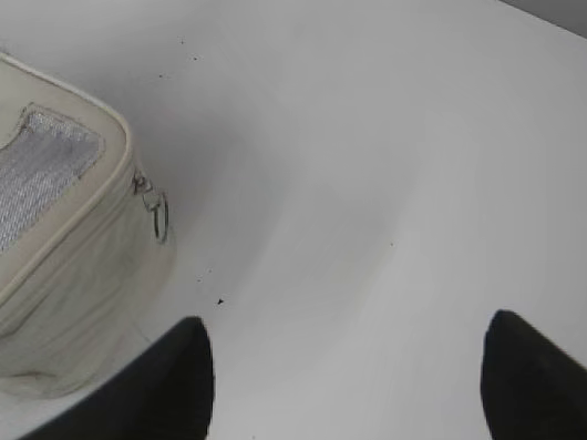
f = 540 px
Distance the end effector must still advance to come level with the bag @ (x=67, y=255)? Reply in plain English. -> The forward offset of the bag @ (x=67, y=255) from the gripper's fingertips along the tool axis is 11.2 centimetres.
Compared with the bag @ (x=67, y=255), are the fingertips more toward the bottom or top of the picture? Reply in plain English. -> The fingertips are closer to the bottom edge than the bag @ (x=67, y=255).
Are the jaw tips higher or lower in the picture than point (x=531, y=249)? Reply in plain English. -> In the picture, the jaw tips appear lower than point (x=531, y=249).
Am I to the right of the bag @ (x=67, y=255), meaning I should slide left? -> Yes.
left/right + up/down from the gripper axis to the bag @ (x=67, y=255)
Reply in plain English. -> The in-plane displacement from the gripper axis to the bag @ (x=67, y=255) amounts to 11.8 centimetres to the left and 2.6 centimetres down.
